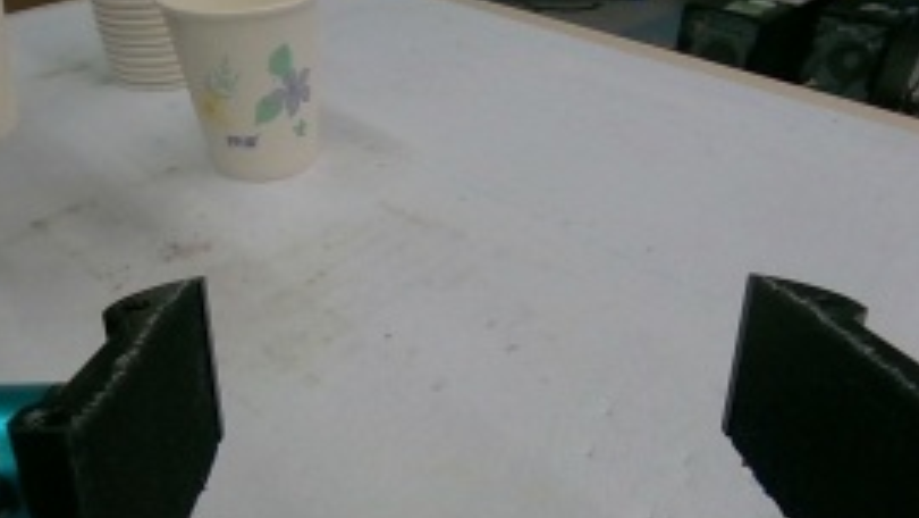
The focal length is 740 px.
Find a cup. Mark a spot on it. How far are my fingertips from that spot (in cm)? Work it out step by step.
Where the fingertips would meet: pixel (472, 420), depth ≈ 11.2 cm
Cup: pixel (253, 46), depth ≈ 30.8 cm
Forward = object depth - fingertip depth = 30.8 - 11.2 = 19.6 cm
Right of the fingertips ≈ -7.6 cm
Down from the fingertips ≈ -14.2 cm
Total distance = sqrt(forward^2 + right^2 + down^2) = sqrt(19.6^2 + (-7.6)^2 + (-14.2)^2) = 25.4 cm
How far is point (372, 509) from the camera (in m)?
0.209
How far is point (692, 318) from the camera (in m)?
0.268
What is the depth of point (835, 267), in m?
0.289
